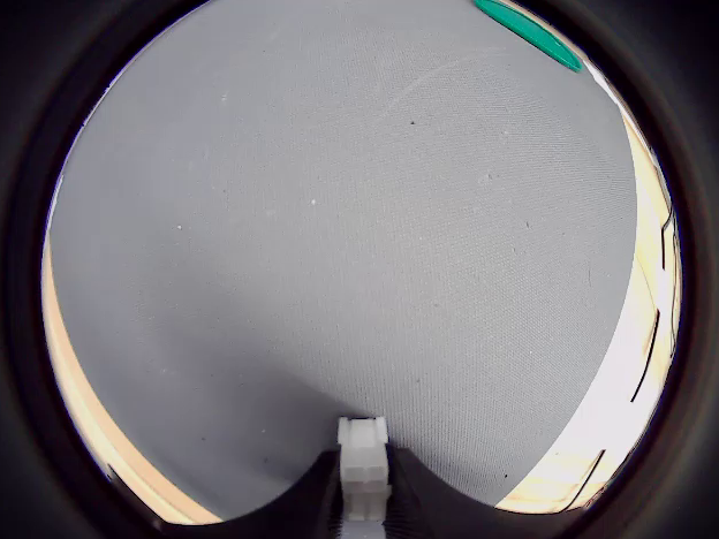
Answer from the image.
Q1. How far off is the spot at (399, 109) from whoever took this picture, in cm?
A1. Depth: 8.1 centimetres.

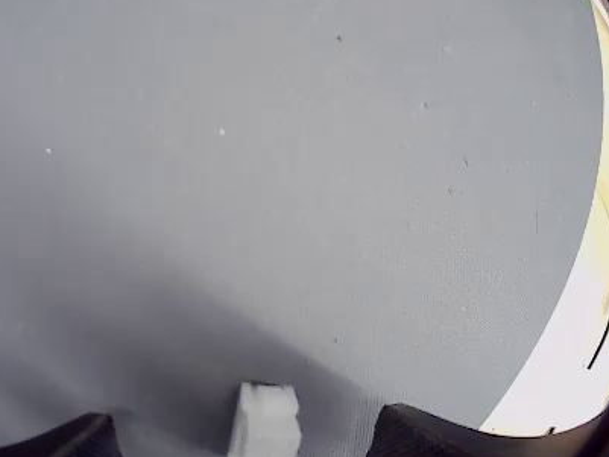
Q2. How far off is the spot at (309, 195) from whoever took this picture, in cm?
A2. Depth: 9.1 centimetres.

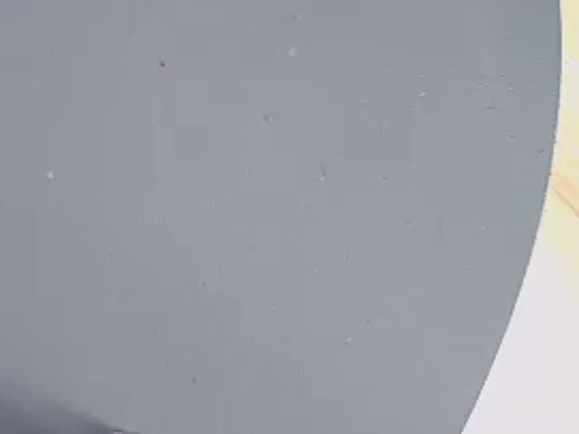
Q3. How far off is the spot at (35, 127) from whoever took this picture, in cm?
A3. Depth: 12.1 centimetres.

